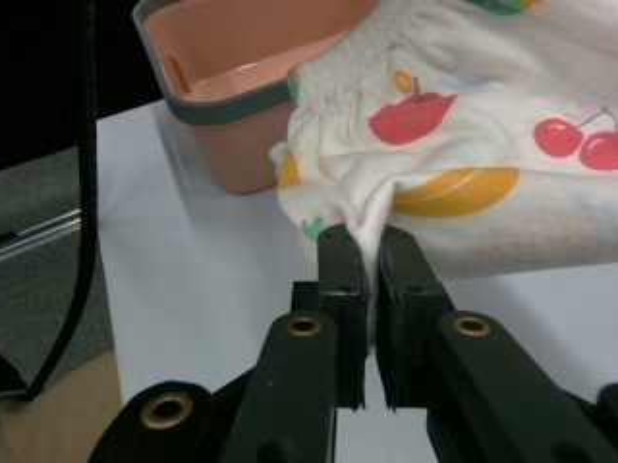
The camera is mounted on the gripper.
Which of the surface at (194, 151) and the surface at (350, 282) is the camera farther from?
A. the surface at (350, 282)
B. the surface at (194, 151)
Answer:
B
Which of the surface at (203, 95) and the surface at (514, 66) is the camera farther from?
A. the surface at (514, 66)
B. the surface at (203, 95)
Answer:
B
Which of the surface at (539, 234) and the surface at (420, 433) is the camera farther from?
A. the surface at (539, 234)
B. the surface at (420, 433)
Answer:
B
